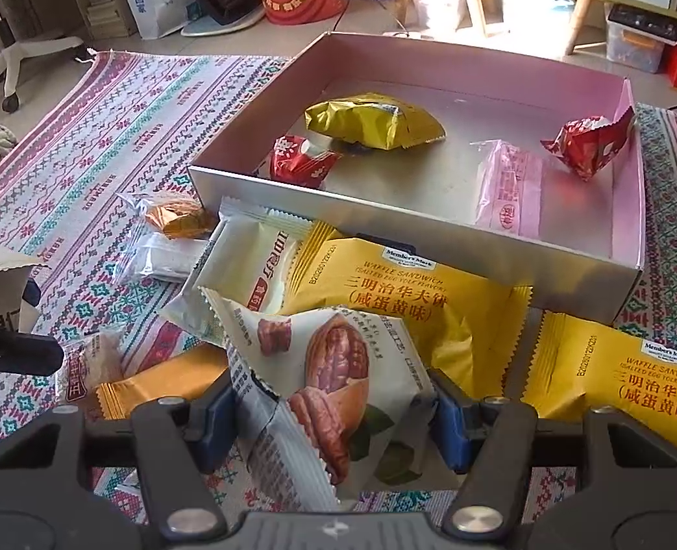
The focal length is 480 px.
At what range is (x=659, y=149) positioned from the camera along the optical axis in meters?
0.303

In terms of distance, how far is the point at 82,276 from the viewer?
0.971ft

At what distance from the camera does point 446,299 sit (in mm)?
193

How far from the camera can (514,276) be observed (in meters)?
0.224

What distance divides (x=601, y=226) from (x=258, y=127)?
0.783 ft

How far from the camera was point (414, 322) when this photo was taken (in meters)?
0.193

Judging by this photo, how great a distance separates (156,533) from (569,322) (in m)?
0.203

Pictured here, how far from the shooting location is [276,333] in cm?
11.9

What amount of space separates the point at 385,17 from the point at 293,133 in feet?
3.417

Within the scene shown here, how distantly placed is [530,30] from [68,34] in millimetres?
1671

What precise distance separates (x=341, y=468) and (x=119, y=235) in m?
0.277

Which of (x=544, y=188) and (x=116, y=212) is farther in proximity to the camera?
(x=116, y=212)

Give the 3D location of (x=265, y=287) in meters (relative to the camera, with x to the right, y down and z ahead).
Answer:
(-0.036, 0.006, 0.238)

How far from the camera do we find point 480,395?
188mm

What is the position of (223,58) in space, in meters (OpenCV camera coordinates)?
(-0.121, -0.229, 0.466)

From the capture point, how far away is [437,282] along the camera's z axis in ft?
0.654

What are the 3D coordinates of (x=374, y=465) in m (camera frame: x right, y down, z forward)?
(0.009, 0.045, 0.107)

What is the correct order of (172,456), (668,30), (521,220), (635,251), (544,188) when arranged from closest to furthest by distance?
(172,456)
(635,251)
(521,220)
(544,188)
(668,30)

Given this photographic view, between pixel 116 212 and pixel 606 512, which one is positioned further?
pixel 116 212

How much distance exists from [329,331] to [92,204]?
0.992 ft

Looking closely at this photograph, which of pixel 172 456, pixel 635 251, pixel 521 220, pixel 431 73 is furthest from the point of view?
pixel 431 73

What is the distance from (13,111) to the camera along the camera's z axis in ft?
4.182

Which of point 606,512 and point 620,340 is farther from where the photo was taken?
point 620,340
